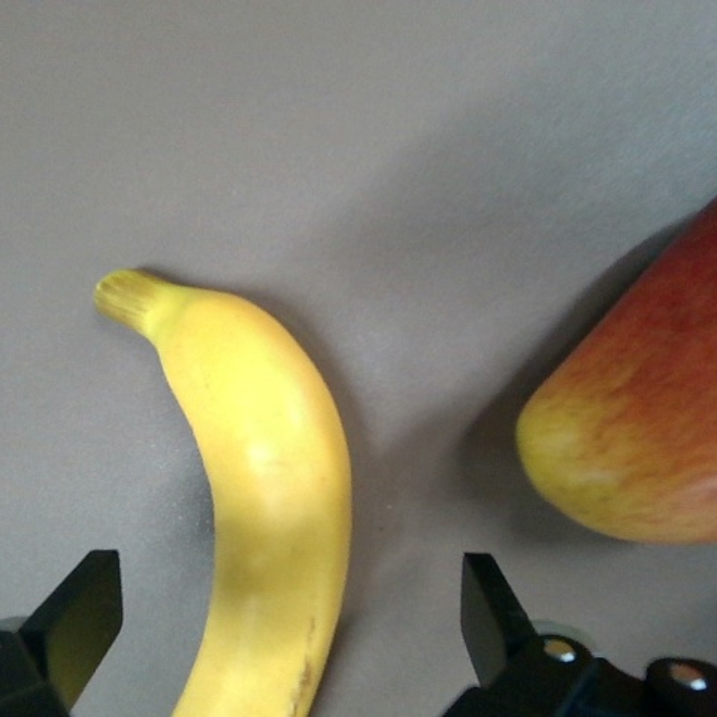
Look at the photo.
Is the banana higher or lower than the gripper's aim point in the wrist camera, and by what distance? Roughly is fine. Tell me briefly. 2 in up relative to the gripper axis.
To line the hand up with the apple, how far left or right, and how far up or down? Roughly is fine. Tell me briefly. Shift 3 in right and 2 in up.
